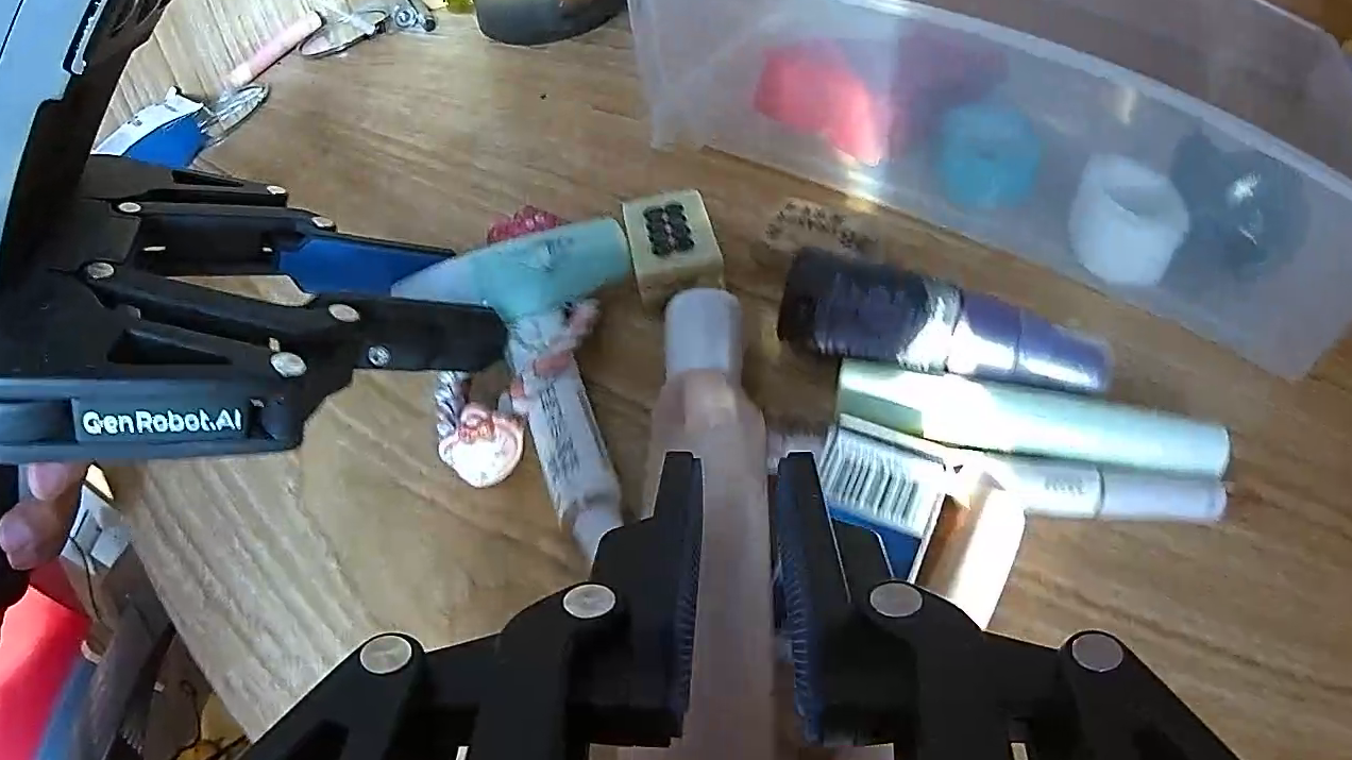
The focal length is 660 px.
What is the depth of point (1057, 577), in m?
0.128
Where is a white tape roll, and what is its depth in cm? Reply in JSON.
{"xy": [1129, 219], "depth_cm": 15.9}
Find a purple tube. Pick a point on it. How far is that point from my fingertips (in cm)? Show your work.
Where the fingertips would meet: pixel (737, 494), depth ~ 12.9 cm
Purple tube: pixel (858, 310), depth ~ 15.4 cm
Forward = object depth - fingertip depth = 15.4 - 12.9 = 2.5 cm
Right of the fingertips ~ 2.9 cm
Down from the fingertips ~ -3.7 cm
Total distance = sqrt(forward**2 + right**2 + down**2) = sqrt(2.5**2 + 2.9**2 + (-3.7)**2) = 5.3 cm
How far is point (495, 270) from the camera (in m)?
0.168
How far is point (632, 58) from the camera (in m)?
0.294
